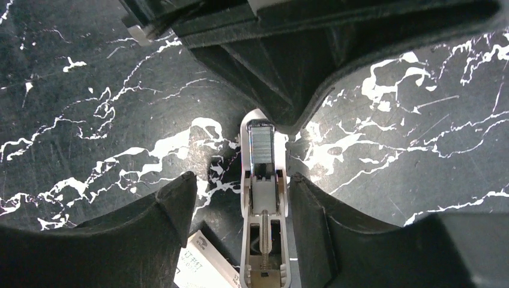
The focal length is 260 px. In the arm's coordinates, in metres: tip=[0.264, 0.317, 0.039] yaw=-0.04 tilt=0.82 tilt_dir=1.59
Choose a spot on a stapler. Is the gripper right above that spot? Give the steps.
Stapler: at (264, 204)
Going straight down, the gripper lands at: (242, 174)
Error right in the picture ≈ 0.014 m
Error up in the picture ≈ -0.015 m
Picture right, in the arm's axes = (cos(yaw), sin(yaw)) = (cos(-0.04), sin(-0.04)) = (0.999, -0.040)
Picture up, in the arm's axes = (-sin(yaw), cos(yaw)) = (0.040, 0.999)
Move = error right · picture right + error up · picture up = 0.014 · (0.999, -0.040) + (-0.015) · (0.040, 0.999) = (0.013, -0.016) m
Target = tip + move = (0.264, 0.317) + (0.013, -0.016) = (0.277, 0.301) m
Distance to move = √(0.013² + (-0.016)²) = 0.021 m
Lined up (within 0.02 m)? 0.021 ≥ 0.02, so no
